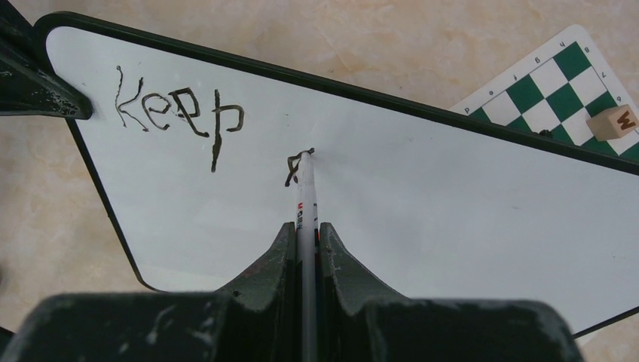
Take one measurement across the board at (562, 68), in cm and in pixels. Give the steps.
Physical size: about 13.9 cm
Opposite edges: (546, 129), (574, 25)
Size in the image = sqrt((574 - 546)^2 + (129 - 25)^2) = 108 px
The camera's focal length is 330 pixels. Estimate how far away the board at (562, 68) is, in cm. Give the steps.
Distance from the camera = focal length * physical size / size in the image = 330 * 13.9 / 108 = 42.5 cm
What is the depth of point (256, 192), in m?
0.21
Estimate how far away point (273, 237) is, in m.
0.25
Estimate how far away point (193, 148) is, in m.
0.19
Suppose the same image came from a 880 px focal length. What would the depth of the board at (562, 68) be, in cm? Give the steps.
Distance from the camera = focal length * physical size / size in the image = 880 * 13.9 / 108 = 113.3 cm
